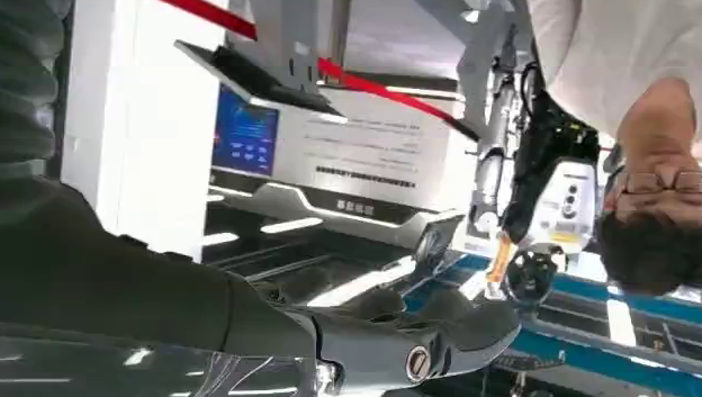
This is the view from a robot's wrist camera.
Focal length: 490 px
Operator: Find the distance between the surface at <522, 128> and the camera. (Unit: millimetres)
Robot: Depth: 2022 millimetres.
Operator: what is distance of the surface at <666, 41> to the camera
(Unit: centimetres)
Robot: It's 79.8 centimetres away.
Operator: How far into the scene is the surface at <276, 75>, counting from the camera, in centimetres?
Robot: The surface at <276, 75> sits about 135.0 centimetres away.
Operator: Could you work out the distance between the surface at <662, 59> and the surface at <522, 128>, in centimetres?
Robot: The distance is about 122.7 centimetres.
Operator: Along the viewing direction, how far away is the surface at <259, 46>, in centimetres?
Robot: 136.6 centimetres from the camera.
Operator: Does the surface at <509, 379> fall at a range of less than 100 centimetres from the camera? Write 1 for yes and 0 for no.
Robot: 0
